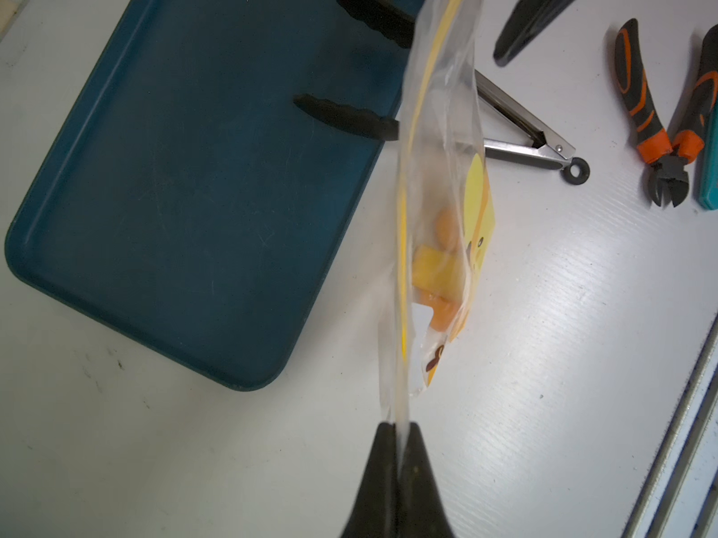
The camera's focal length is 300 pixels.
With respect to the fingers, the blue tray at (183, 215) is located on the left.
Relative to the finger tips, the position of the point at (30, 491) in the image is lower.
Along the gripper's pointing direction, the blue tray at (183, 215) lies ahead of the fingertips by 19.4 cm.
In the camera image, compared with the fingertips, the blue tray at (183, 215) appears higher.
